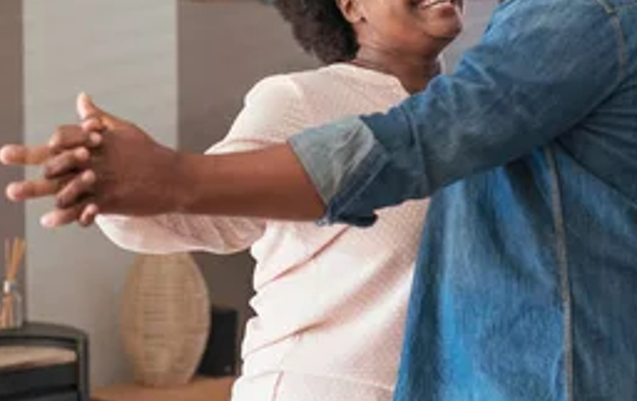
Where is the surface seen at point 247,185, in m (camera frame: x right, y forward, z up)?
(-0.06, 1.62, 0.01)

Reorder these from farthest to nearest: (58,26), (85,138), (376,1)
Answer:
(58,26) → (376,1) → (85,138)

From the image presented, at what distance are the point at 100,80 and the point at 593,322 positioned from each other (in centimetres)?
301

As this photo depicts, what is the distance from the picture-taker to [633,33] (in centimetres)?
174

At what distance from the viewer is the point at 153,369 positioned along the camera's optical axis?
4609mm

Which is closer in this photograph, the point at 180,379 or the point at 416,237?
the point at 416,237

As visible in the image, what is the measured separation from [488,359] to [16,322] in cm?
244

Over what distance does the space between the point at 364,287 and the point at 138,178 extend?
1.96ft

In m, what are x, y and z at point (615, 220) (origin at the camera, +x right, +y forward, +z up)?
(0.28, 1.77, -0.02)

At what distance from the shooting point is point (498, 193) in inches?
71.8

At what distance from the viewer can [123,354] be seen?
4.80 m

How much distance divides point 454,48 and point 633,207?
386 centimetres

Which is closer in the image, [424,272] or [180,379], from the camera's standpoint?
[424,272]

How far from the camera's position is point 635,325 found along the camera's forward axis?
1785mm

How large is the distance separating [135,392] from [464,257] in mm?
2862

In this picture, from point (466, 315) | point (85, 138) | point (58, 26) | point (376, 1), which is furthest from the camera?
point (58, 26)

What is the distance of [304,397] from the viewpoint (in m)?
2.12

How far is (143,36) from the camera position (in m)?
4.74

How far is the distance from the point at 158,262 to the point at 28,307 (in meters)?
0.33

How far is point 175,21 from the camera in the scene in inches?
189

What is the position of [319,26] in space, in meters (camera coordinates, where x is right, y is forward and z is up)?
(0.00, 2.43, 0.22)

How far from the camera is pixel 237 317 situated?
16.0 feet

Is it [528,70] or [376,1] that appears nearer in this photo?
[528,70]
